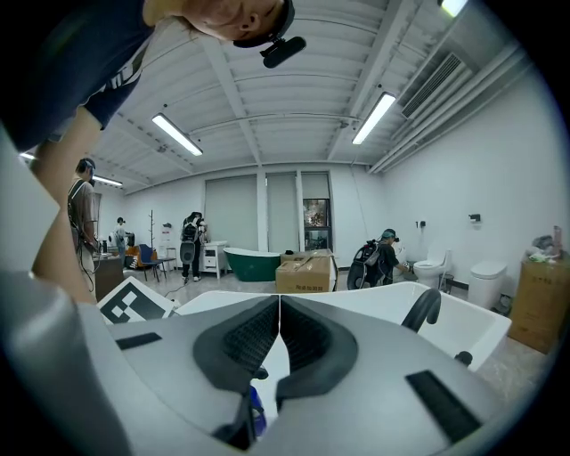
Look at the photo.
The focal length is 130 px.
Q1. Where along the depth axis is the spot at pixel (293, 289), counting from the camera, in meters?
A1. 1.761 m

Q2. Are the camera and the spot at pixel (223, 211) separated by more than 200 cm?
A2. Yes

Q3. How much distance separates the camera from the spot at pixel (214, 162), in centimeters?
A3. 302.2 cm

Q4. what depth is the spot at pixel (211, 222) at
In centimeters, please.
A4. 333.2 cm

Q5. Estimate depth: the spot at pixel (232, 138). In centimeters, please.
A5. 226.0 cm

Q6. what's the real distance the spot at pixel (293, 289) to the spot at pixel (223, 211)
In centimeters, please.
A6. 265.2 cm

